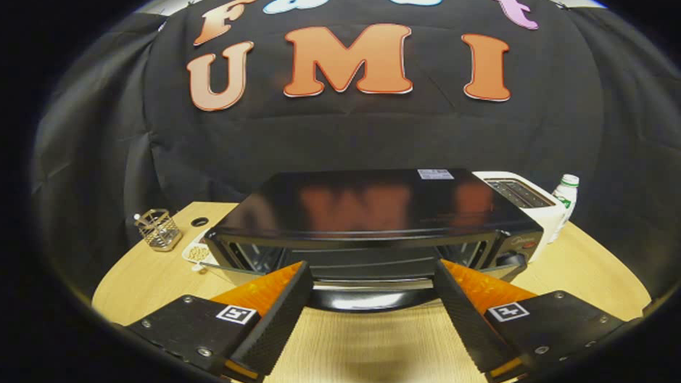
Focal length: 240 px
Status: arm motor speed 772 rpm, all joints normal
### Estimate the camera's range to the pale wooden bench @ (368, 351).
23.3 centimetres.

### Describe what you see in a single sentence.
Two gripper jaws with orange parts are in front of a black oven-like appliance on a pale wooden table, with a dark curtain and large colourful letters behind it.

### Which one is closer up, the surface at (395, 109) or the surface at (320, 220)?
The surface at (320, 220).

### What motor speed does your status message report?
772 rpm

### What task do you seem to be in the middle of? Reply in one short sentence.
I seem to be reaching for the handle of a black appliance to open or close it.

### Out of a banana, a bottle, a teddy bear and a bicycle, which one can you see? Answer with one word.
Bottle

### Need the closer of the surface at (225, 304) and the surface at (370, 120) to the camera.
The surface at (225, 304).

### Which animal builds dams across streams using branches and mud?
The beaver

